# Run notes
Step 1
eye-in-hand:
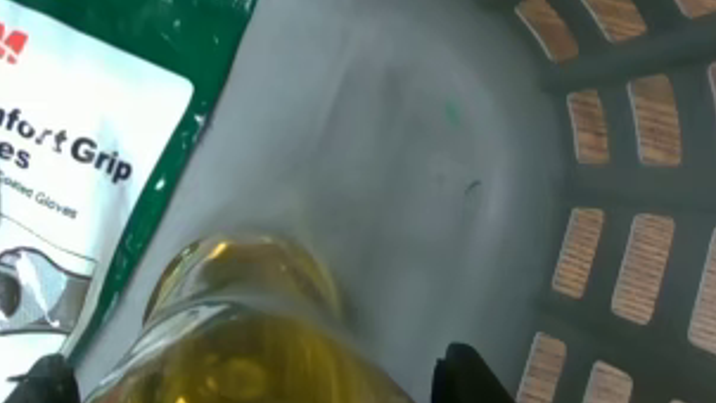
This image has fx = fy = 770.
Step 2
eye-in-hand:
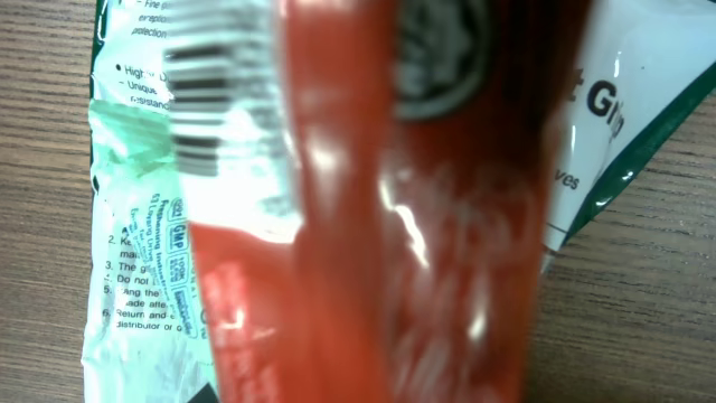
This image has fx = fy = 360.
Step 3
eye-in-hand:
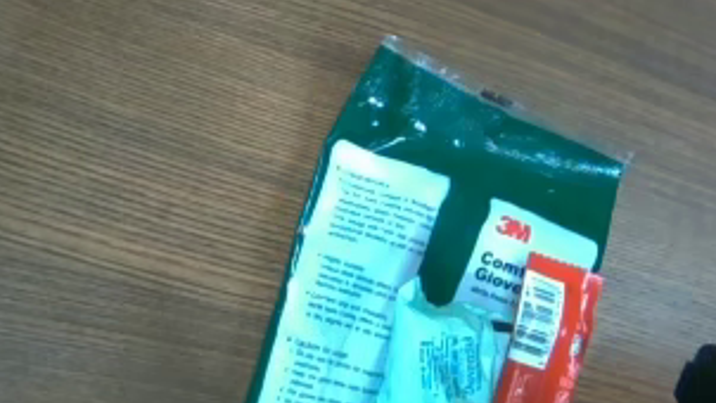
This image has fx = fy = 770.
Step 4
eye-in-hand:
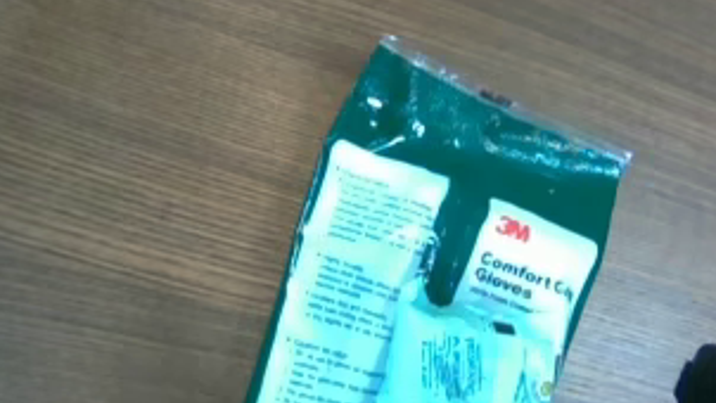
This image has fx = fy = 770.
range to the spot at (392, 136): 31.4 cm
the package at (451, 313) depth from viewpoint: 30.5 cm
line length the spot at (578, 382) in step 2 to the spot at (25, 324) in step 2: 18.8 cm
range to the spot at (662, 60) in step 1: 14.9 cm
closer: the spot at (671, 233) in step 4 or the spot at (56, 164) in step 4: the spot at (56, 164) in step 4
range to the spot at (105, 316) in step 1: 17.7 cm
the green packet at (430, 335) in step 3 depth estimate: 28.8 cm
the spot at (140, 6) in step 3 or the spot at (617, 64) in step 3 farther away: the spot at (617, 64) in step 3
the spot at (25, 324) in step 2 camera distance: 12.8 cm
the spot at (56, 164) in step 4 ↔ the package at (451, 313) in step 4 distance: 15.9 cm
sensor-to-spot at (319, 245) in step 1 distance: 19.1 cm
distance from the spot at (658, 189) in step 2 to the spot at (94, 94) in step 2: 16.4 cm
